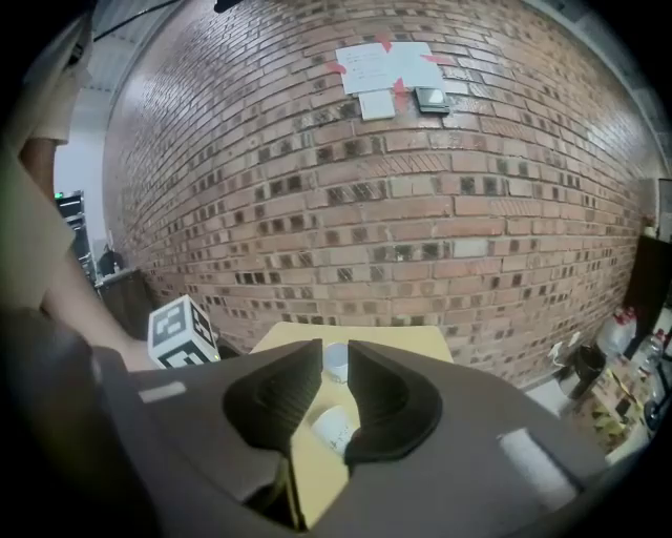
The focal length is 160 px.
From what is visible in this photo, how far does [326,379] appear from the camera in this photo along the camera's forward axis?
1.134 feet

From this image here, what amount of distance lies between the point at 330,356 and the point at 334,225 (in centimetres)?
35.1

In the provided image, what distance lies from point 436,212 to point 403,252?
14.3 cm

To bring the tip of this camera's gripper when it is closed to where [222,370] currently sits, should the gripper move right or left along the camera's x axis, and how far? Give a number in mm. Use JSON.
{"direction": "left", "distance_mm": 43}

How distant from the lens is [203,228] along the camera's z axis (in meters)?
0.58

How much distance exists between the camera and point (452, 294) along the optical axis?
0.43m

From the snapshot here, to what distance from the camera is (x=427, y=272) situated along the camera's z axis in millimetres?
434

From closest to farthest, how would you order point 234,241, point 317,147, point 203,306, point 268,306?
point 317,147 < point 234,241 < point 268,306 < point 203,306

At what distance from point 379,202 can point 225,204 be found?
1.827ft

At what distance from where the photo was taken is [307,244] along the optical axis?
492mm

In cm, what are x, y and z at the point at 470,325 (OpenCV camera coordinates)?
(48.2, 22.5, 44.7)

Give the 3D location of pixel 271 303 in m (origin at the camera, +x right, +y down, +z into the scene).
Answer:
(-0.260, 0.164, 0.602)

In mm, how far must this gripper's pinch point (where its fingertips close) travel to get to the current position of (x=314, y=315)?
492

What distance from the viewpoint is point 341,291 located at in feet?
1.69

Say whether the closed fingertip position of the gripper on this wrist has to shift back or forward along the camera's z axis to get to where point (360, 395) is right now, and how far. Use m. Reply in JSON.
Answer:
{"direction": "back", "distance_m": 0.022}

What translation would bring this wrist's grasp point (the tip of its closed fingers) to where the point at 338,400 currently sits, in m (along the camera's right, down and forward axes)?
(0.013, 0.254, 0.180)

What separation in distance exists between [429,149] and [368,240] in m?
0.30

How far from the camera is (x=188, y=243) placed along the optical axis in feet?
2.09

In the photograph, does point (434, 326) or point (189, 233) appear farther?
point (189, 233)

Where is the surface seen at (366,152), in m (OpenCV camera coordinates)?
(0.083, -0.294, 0.374)

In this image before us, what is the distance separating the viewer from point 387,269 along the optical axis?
1.506 ft

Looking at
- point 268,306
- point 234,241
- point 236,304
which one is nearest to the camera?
point 234,241

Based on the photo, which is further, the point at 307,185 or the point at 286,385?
the point at 307,185

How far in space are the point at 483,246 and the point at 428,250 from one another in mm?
178

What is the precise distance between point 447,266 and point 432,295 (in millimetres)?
104

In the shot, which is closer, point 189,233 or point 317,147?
point 317,147

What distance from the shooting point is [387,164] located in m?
0.37
